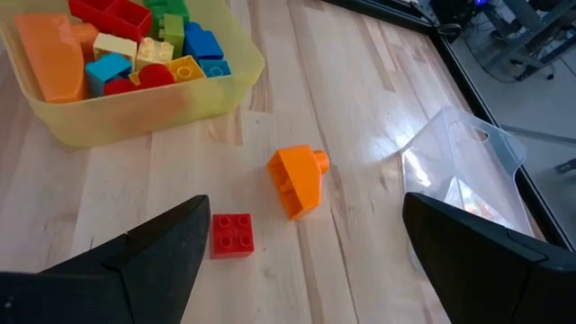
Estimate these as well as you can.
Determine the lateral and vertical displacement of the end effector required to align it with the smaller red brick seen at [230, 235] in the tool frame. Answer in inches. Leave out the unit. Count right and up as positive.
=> [-2.2, -3.2]
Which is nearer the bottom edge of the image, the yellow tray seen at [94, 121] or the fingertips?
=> The fingertips
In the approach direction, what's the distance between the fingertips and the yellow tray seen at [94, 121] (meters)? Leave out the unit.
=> 0.122
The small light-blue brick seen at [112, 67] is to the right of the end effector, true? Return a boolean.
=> False
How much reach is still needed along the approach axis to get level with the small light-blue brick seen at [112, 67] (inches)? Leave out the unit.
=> 6.6
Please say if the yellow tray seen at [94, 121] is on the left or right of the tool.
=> left
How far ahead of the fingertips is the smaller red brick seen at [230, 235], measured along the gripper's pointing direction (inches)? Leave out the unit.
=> 4.0
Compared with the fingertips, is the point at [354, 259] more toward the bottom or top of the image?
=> Bottom
